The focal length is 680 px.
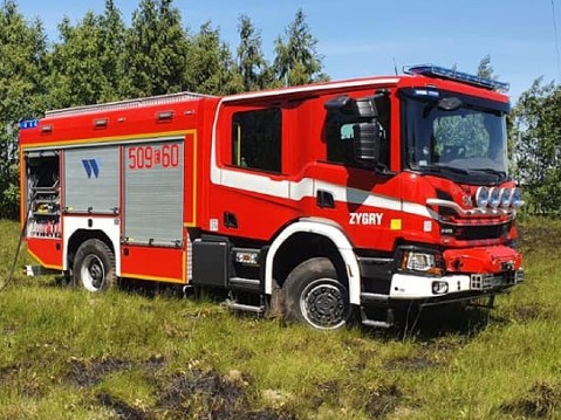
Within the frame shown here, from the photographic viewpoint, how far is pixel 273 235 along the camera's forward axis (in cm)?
878

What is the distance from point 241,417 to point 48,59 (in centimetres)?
3842

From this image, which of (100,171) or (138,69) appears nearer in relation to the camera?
(100,171)

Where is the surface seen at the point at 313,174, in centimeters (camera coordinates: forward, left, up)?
(834, -39, 42)

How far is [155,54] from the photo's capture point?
35.7 m

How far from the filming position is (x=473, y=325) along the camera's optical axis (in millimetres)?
8877

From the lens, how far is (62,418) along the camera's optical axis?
486 cm

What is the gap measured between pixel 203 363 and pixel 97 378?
106 centimetres

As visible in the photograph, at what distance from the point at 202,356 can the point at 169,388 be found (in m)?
1.05

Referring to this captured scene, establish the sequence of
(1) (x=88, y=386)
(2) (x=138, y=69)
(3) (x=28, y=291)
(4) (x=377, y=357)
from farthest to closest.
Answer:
(2) (x=138, y=69)
(3) (x=28, y=291)
(4) (x=377, y=357)
(1) (x=88, y=386)

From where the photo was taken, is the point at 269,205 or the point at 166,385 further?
the point at 269,205

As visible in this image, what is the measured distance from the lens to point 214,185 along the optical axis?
9.33m

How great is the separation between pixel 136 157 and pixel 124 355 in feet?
13.3

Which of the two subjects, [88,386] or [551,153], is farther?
[551,153]

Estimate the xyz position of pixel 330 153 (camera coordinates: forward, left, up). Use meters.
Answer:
(8.23, -0.59, 0.66)

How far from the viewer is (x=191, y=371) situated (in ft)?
21.2

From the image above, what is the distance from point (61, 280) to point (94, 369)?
6.63 metres

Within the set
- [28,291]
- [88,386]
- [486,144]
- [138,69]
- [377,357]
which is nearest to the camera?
[88,386]

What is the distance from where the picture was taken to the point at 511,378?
246 inches

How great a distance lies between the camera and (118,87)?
3776 centimetres

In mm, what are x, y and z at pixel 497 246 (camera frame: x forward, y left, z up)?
(8456, -2597, -447)

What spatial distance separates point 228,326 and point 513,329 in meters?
3.39

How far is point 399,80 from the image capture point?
7722mm
